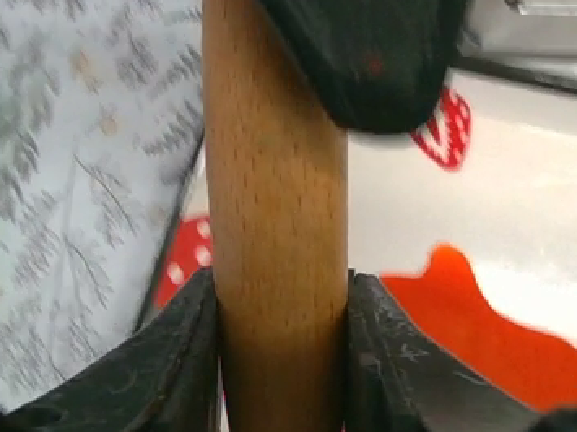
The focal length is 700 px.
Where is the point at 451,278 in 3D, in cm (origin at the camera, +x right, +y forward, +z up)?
(7.3, 31.2, -2.8)

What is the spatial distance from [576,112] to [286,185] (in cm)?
24.5

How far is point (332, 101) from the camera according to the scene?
86mm

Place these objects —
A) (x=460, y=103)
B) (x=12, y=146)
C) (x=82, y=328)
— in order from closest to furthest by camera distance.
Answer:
(x=460, y=103) < (x=82, y=328) < (x=12, y=146)

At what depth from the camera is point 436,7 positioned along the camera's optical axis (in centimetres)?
8.0

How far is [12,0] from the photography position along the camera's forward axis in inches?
15.70

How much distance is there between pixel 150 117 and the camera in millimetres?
365

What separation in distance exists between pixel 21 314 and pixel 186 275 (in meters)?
0.095

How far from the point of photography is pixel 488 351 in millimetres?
303

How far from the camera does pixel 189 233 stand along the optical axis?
338 mm

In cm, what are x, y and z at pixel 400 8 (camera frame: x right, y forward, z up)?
(1.3, 8.0, 2.4)

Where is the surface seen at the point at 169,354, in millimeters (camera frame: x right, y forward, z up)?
(-16, 94, -19)

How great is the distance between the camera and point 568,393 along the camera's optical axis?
0.960 feet

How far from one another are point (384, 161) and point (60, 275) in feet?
0.570

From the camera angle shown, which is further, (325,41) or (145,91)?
(145,91)

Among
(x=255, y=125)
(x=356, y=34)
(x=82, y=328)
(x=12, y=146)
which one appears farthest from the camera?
(x=12, y=146)

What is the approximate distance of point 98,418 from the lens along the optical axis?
0.071 meters

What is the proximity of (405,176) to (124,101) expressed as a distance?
0.154 m

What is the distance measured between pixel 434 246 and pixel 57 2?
9.79 inches

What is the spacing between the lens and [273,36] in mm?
104

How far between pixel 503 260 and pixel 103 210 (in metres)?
0.199

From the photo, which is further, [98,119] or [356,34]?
[98,119]

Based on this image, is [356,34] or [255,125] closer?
[356,34]
